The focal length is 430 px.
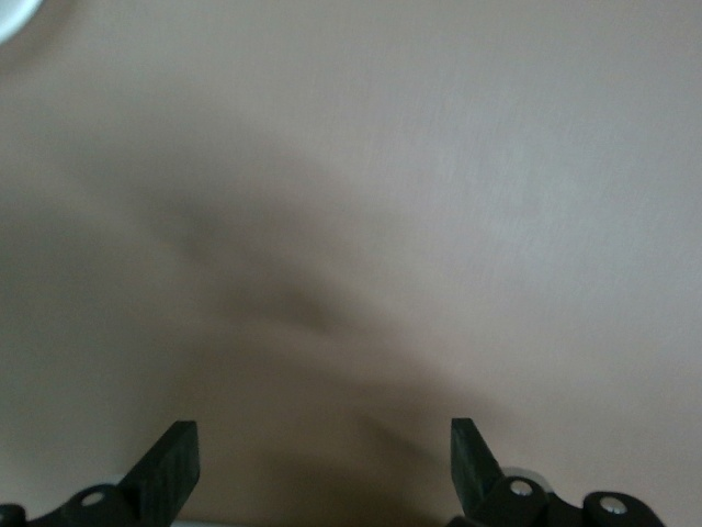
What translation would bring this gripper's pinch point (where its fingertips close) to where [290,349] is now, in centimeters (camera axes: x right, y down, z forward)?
(-2.9, -1.3, 9.4)

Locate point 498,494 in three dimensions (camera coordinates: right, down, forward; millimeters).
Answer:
(35, 55, 103)

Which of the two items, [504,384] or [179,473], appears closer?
[179,473]

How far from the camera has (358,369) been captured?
0.851 feet

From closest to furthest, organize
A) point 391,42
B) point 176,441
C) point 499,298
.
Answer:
point 176,441
point 391,42
point 499,298

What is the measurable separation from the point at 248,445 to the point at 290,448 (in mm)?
27

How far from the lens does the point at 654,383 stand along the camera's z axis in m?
0.254

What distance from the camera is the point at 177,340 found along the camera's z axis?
0.260 metres

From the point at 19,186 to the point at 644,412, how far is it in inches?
15.51

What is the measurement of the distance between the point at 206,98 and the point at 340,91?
7.2 cm

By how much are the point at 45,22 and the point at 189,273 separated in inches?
5.86

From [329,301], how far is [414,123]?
4.31 inches

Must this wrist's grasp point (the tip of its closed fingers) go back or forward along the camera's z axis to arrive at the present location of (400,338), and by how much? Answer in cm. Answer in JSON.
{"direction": "forward", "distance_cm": 8.9}

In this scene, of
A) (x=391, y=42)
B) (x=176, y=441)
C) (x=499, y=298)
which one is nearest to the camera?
(x=176, y=441)

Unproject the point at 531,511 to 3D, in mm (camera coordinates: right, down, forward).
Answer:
(40, 55, 95)

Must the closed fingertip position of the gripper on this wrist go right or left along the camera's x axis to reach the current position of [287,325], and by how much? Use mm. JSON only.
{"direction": "left", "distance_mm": 29}

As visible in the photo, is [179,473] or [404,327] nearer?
[179,473]

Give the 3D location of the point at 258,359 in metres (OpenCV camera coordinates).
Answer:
(-0.059, 0.056, 0.261)

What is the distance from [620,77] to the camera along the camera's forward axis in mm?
215

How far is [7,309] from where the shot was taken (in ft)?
0.849

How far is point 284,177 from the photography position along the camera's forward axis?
0.768ft

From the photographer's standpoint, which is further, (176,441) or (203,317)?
(203,317)

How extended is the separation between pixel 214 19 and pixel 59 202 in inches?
5.33

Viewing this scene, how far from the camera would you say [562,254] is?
238 millimetres

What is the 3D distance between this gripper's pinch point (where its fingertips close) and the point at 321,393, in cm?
10.2

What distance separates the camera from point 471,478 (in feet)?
0.400

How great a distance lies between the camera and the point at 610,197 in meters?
0.229
